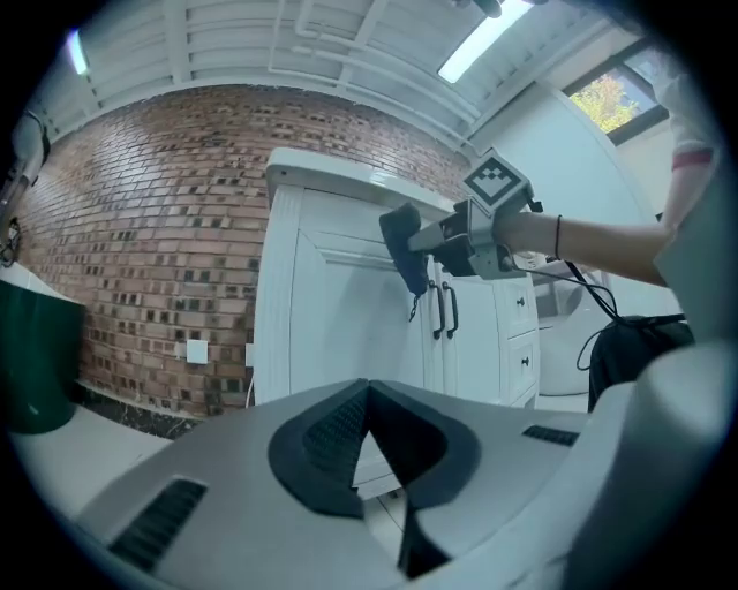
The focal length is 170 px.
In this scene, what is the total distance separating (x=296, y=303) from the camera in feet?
0.83

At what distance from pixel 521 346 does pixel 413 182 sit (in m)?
1.24

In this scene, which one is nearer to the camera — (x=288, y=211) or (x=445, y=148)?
(x=288, y=211)

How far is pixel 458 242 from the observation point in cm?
21.5

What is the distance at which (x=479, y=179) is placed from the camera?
0.532 feet

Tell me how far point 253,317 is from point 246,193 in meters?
0.60

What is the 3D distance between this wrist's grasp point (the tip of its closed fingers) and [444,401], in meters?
0.05

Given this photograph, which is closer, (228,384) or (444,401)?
(444,401)

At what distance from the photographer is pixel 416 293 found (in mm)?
290

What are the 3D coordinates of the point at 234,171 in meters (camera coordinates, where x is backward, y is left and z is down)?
(-0.667, 0.693, -0.634)

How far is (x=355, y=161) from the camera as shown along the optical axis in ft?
3.23

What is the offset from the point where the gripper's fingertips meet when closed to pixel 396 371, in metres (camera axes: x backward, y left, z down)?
(-0.189, -0.045, 0.093)

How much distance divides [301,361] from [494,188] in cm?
33.6

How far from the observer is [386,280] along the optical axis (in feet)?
1.08

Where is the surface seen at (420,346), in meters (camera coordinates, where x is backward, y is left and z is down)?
(-0.331, -0.106, 0.109)

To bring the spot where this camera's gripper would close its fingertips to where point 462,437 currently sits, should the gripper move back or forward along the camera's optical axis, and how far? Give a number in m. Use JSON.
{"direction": "back", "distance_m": 0.064}

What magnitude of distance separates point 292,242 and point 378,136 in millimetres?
1505

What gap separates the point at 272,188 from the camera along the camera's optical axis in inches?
10.97

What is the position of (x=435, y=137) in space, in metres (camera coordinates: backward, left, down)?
(-1.558, -0.796, -1.809)

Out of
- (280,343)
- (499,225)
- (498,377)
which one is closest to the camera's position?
(499,225)

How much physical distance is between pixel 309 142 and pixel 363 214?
1.04 metres

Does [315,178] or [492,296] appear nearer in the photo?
[315,178]

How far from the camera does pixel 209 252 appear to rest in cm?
57.5

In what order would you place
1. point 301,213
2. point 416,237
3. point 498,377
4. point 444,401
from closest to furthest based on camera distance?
point 444,401 < point 416,237 < point 301,213 < point 498,377

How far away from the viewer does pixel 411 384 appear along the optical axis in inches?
12.01

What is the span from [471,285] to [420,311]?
0.647 ft

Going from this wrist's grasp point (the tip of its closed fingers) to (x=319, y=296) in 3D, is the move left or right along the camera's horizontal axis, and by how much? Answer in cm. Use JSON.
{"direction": "left", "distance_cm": 8.3}
